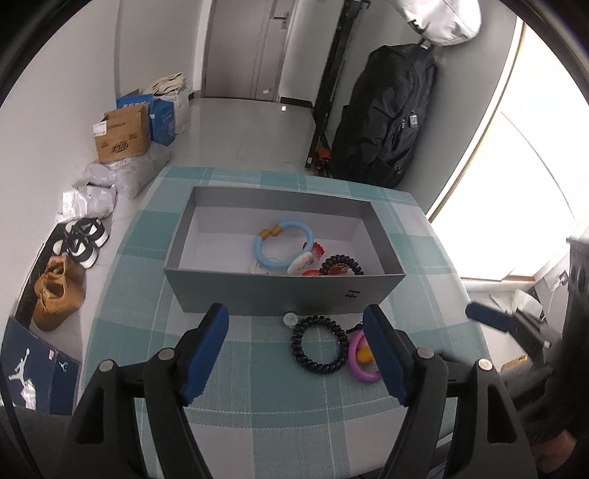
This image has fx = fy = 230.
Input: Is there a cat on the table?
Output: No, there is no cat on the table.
Input: Am I right that the point at (379, 381) is closer to the camera than the point at (279, 248), or not? True or false?
Output: True
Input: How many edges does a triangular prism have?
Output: Nine edges
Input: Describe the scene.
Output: A grey open bin sits on a table with a teal checkered cover, with ring-shaped bands in it and in front of it. Black gripper fingers reach in from the bottom and right edges. Behind the table are shoes, cardboard and blue boxes, plastic bags, a black bag and a door.
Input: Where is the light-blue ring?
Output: The light-blue ring is in the grey bin on the table.
Input: How far into the scene is the tablecloth near (258, 405), counting from the camera?
Output: ~0.140 meters
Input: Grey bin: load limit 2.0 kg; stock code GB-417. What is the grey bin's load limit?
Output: 2.0 kg
Input: Give me the depth of the point at (355, 217).
Output: ~0.242 meters
